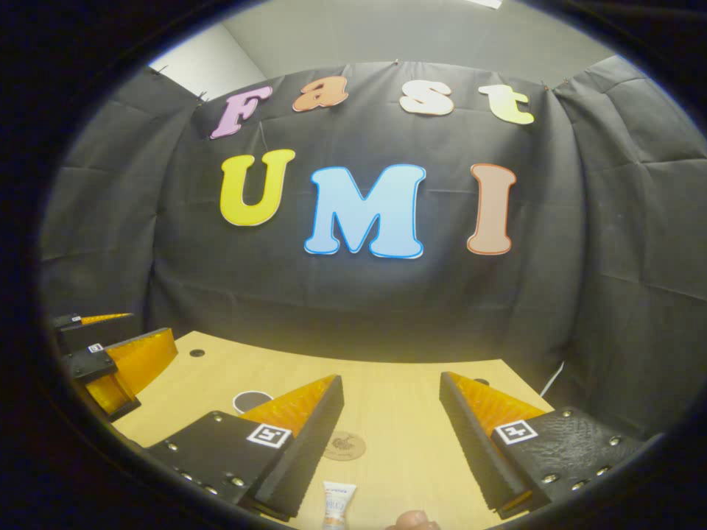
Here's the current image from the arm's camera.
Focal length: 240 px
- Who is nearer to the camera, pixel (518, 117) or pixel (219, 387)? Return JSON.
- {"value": "pixel (219, 387)"}
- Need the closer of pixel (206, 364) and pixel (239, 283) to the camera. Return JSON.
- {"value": "pixel (206, 364)"}
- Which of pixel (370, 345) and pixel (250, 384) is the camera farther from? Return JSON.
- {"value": "pixel (370, 345)"}
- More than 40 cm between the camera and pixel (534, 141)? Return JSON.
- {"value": true}
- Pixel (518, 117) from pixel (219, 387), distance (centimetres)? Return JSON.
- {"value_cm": 134.2}
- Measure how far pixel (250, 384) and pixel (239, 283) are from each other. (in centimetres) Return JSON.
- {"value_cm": 44.3}
